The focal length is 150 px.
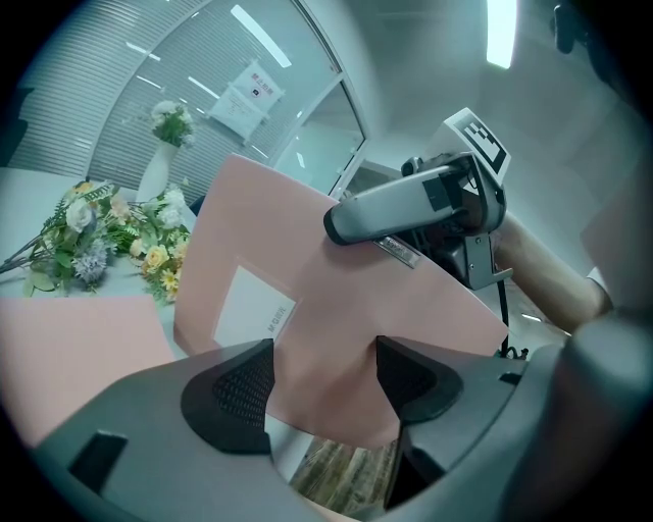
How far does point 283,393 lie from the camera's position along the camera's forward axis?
10.4 centimetres

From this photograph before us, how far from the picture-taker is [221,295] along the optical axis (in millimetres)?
116

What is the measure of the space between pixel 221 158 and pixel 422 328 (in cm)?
128.0

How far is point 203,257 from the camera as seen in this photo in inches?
4.55

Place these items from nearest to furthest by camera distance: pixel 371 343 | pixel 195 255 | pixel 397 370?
pixel 397 370 < pixel 371 343 < pixel 195 255

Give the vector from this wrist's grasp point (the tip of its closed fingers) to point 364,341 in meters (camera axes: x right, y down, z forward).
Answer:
(0.019, -0.001, -0.014)

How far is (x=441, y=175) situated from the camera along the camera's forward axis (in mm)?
74

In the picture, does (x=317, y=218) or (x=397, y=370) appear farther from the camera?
(x=317, y=218)

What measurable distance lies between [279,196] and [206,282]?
0.325 feet

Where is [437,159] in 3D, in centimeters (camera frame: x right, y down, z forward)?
(8.9, -8.3, 9.3)

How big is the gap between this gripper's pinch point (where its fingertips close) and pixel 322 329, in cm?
1.1

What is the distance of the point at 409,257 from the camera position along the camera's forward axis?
0.096m

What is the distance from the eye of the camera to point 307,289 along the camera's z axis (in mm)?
106

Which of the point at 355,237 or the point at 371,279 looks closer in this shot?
the point at 355,237

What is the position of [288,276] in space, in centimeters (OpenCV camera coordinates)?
(-2.6, 0.9, 10.7)

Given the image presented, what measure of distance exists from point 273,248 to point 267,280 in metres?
0.025

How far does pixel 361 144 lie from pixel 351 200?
2341 millimetres

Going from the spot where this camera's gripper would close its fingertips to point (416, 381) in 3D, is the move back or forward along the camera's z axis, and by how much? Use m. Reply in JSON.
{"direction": "back", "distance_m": 0.061}

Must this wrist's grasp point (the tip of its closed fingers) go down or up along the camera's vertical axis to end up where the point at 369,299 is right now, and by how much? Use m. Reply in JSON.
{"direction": "up", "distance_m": 0.029}

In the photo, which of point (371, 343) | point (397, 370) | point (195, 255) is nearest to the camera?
point (397, 370)

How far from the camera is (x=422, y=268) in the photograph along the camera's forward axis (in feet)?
0.316

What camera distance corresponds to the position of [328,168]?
179.2cm

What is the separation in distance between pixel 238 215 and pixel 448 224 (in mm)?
174

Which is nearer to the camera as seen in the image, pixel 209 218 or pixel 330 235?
pixel 330 235

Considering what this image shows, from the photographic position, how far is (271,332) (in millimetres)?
112

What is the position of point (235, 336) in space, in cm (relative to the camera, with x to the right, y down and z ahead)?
(-8.3, 6.8, 12.4)

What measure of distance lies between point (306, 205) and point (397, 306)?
94 millimetres
